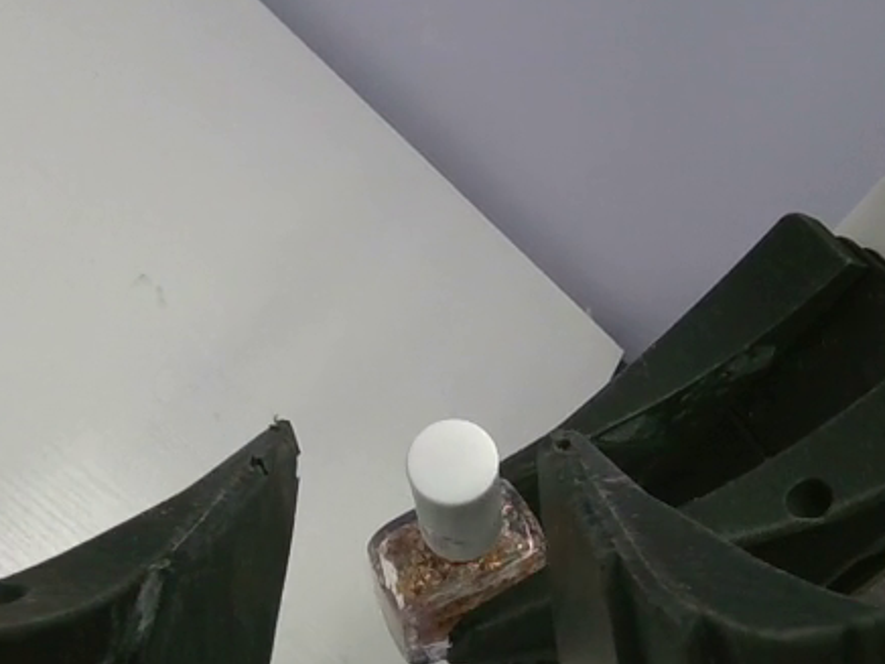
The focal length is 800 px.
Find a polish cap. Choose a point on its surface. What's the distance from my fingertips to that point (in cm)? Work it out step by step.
Where the fingertips would meet: at (423, 449), depth: about 14.9 cm
Polish cap: at (455, 459), depth: about 13.3 cm
Forward = object depth - fingertip depth = 13.3 - 14.9 = -1.6 cm
Right of the fingertips: about 0.6 cm
Down from the fingertips: about 0.0 cm
Total distance = sqrt(forward^2 + right^2 + down^2) = sqrt((-1.6)^2 + 0.6^2 + 0.0^2) = 1.7 cm
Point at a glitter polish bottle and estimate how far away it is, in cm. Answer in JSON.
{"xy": [467, 541], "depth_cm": 14.8}
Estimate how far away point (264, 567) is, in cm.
11.7
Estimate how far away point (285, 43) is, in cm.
75.7
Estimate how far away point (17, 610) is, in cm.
7.0
